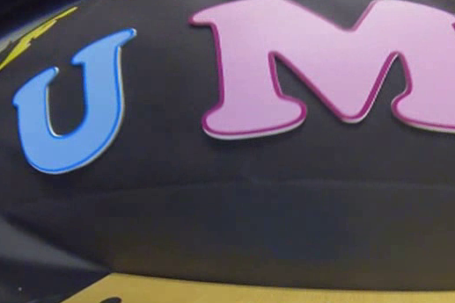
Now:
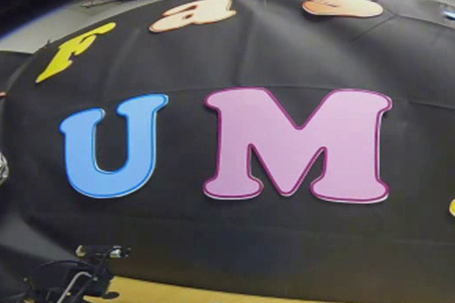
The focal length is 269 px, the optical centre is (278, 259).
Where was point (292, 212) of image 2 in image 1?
[366, 153]
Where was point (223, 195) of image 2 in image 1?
[239, 131]
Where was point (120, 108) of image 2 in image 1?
[75, 58]
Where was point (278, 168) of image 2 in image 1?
[329, 80]
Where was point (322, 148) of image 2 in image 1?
[395, 54]
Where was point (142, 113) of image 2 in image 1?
[101, 55]
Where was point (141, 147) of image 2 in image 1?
[103, 93]
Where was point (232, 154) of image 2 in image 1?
[244, 70]
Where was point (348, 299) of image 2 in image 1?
[449, 285]
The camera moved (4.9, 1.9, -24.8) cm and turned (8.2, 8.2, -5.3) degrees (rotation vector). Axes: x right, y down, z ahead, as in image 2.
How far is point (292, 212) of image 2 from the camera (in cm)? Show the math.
In image 1: (366, 153)
Lens distortion: too large to triangulate
Depth by eye ≈ 54.8 cm
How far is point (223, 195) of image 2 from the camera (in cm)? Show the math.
In image 1: (239, 131)
Lens distortion: too large to triangulate
Depth by eye ≈ 54.1 cm
